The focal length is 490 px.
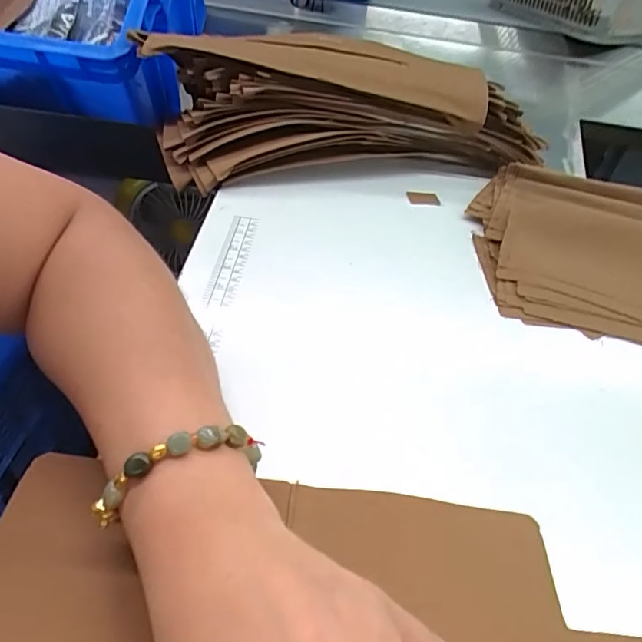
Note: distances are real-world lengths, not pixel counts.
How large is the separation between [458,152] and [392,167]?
0.258 ft

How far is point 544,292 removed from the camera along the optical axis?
0.393m

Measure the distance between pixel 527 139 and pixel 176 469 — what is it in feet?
1.728

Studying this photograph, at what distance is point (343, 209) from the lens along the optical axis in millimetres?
486

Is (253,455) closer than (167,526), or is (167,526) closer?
(167,526)

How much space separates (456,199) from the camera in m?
0.501

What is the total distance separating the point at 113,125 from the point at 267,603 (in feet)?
1.809

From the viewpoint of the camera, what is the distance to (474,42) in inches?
32.92

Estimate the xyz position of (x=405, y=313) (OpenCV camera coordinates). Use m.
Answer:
(0.090, -0.008, 0.523)

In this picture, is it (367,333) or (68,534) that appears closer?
(68,534)

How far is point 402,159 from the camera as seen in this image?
0.525 metres

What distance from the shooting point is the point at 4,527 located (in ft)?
0.765

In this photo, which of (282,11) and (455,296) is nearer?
(455,296)

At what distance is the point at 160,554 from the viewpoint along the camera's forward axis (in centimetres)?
18.6

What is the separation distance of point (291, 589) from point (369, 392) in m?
0.395

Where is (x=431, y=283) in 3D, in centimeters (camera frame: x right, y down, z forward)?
(11.4, -3.8, 50.2)

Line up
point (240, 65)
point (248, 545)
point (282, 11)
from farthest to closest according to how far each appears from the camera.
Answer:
point (282, 11) > point (240, 65) > point (248, 545)

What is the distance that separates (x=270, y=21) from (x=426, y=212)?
529 millimetres

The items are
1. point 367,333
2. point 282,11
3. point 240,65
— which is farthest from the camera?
point 282,11

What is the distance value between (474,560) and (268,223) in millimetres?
345

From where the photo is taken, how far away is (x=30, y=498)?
0.243 metres

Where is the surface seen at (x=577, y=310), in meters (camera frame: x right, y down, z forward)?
(0.203, -0.008, 0.386)

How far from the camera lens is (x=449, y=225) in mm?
482
